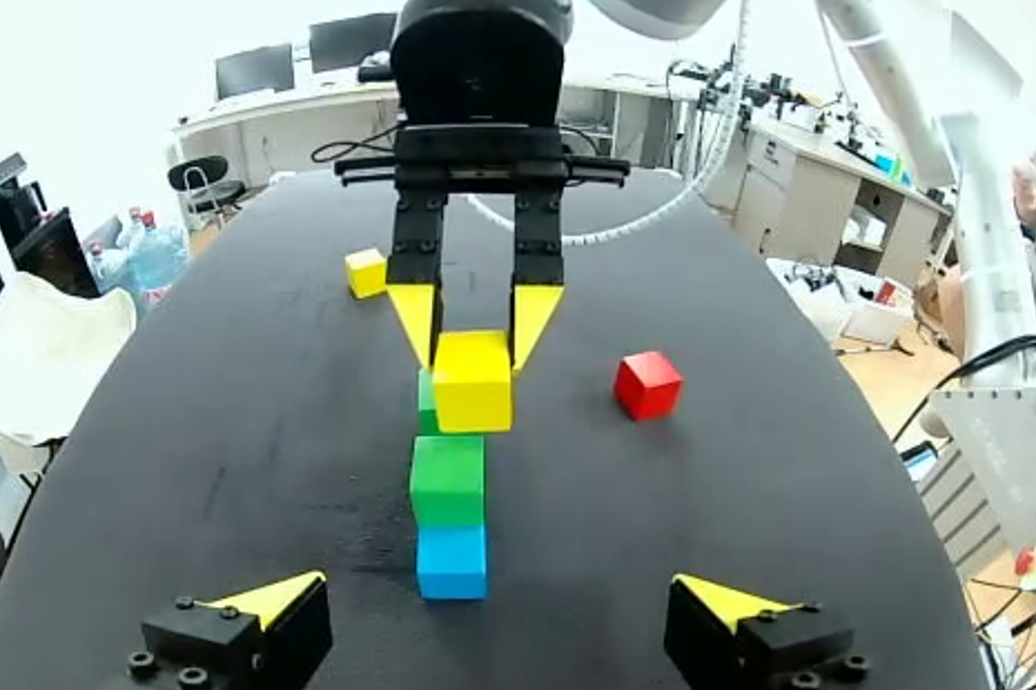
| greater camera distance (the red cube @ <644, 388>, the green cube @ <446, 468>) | red cube |
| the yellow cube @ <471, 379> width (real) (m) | 0.032 |
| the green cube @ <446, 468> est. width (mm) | 30 |
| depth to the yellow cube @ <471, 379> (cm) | 19.1 |
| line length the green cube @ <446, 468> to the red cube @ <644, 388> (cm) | 14.4 |
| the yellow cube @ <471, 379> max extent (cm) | 4.5 |
